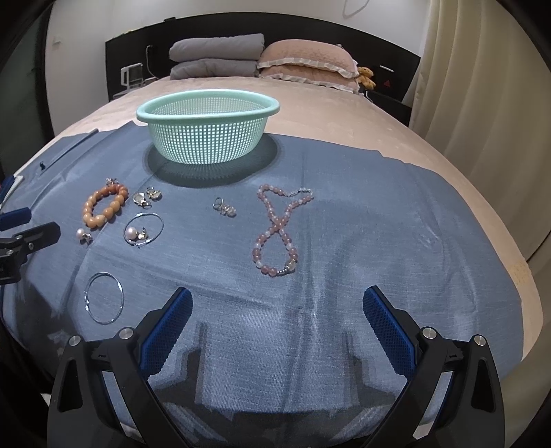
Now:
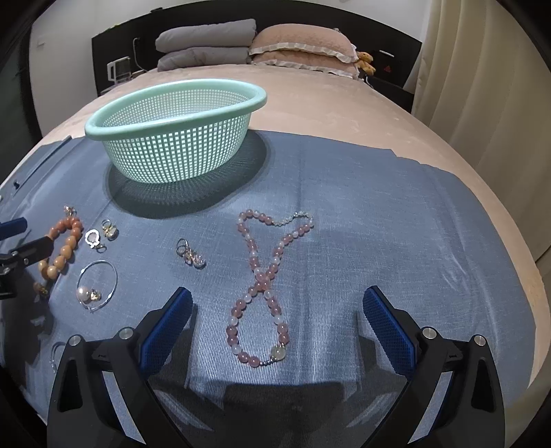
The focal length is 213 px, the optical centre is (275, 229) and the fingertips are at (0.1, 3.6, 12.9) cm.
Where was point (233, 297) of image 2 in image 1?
[257, 234]
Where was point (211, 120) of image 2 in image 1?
[237, 119]
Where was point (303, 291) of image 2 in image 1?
[306, 234]
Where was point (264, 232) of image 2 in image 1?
[277, 199]
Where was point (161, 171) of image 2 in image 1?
[196, 155]
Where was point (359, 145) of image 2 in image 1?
[351, 147]
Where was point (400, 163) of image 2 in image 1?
[386, 161]
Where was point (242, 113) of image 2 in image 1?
[260, 117]
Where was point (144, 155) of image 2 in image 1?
[183, 140]
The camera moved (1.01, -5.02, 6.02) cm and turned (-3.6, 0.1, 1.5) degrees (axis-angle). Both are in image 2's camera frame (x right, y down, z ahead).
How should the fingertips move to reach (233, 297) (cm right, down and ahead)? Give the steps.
Match in image 1: (257, 234)
Lens distortion: small
With the camera's turn undone = (257, 234) rotated by (3.6, -0.1, -1.5) degrees = (257, 221)
Disparity in y = 221 - 297 = -76 px
Pixels from centre = 221 - 229 = -8 px
Depth = (focal length * move down - pixels from centre * move ahead) / disparity = (213 * (-5.02) - (-8) * 6.02) / (-76) = (-1069.26 - (-48.16)) / (-76) = -1021.1 / (-76) = 13.4 cm
Right of the camera: about -2.8 cm
Down from the camera: about 4.5 cm
Offset = (right, down, depth) - fingertips = (-2.8, 4.5, 13.4) - (0.1, 3.6, 12.9) = (-2.9, 0.9, 0.5) cm
Would closing now pinch that exact spot? maybe
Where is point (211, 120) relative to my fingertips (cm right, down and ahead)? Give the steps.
Match in image 1: (237, 119)
Lens distortion: too large to triangulate
Depth: about 13.9 cm
Right of the camera: about -4.8 cm
Down from the camera: about -8.2 cm
Offset = (right, down, depth) - fingertips = (-4.8, -8.2, 13.9) - (0.1, 3.6, 12.9) = (-4.9, -11.8, 1.0) cm
Would closing now pinch that exact spot? no
